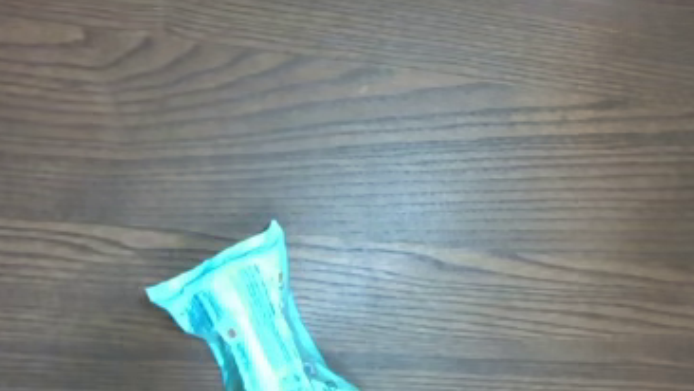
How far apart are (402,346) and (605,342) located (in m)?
0.15

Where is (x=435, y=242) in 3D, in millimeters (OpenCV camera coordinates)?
(60, 32, 410)

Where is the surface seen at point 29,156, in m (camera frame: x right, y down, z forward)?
(-0.188, -0.022, 0.386)

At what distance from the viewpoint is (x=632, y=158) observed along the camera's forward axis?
442 mm

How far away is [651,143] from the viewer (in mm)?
446

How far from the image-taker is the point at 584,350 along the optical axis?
0.41 metres

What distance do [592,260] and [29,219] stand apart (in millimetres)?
366

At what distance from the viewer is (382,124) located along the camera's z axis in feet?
1.38

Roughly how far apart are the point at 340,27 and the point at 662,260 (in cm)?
28.4

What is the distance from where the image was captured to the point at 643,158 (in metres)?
0.44

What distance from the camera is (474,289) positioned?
0.41 metres

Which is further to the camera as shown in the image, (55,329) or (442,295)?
(442,295)

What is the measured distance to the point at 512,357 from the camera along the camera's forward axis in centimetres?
40.3

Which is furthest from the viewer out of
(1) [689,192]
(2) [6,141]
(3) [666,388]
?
(1) [689,192]

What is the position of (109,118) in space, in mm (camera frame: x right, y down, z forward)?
(-145, -46, 396)

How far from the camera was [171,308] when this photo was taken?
353mm

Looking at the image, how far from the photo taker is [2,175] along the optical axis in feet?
1.25

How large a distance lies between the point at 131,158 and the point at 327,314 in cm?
15.4

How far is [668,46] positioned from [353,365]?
338mm

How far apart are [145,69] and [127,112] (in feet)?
0.10

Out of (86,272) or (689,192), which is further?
(689,192)

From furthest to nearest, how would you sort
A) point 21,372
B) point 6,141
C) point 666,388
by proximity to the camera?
point 666,388
point 6,141
point 21,372
